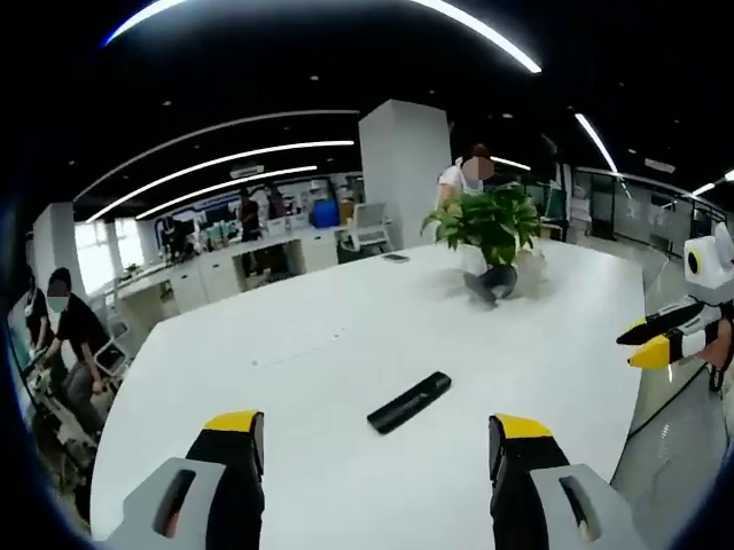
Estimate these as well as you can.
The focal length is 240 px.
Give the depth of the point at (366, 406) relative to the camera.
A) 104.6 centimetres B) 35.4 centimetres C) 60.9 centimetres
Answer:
B
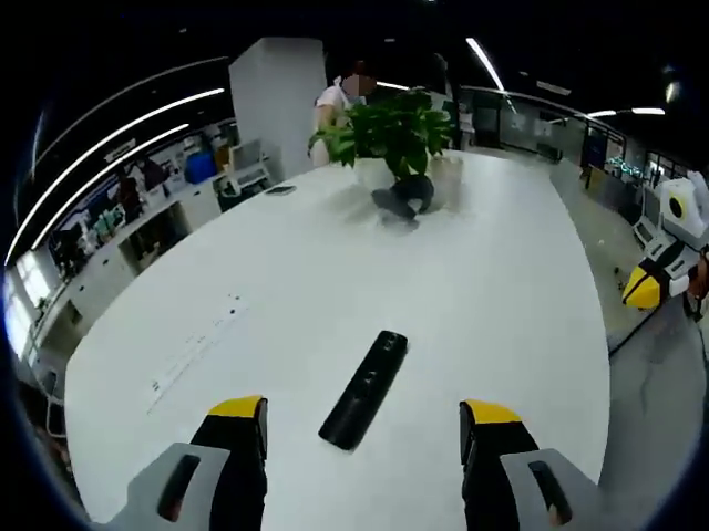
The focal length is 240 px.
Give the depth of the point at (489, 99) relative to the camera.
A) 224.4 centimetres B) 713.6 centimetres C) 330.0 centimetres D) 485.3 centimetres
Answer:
C
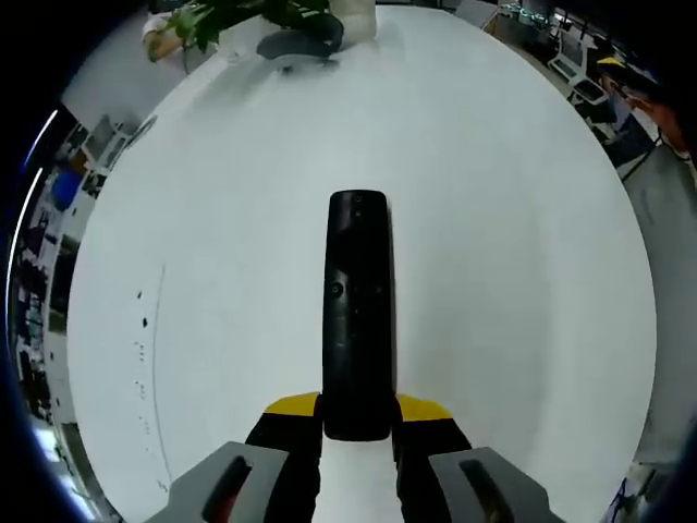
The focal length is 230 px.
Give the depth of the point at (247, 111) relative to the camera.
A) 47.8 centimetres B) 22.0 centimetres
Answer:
B
